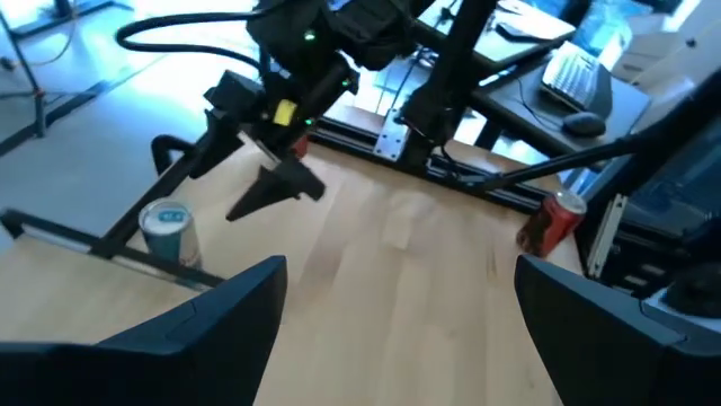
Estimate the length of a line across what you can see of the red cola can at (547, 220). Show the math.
Physical size ~ 6.1 cm
Opposite edges: (537, 212), (567, 235)
Size in pixels = sqrt((567 - 537)**2 + (235 - 212)**2) = 38 px
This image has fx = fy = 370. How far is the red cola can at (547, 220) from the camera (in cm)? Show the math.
Depth = focal length * physical size / size in pixels = 370 * 6.1 / 38 = 59.4 cm
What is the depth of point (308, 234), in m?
0.584
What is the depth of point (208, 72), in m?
2.350
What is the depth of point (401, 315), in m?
0.524
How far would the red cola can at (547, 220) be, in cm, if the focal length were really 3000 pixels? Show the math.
Depth = focal length * physical size / size in pixels = 3000 * 6.1 / 38 = 481.6 cm
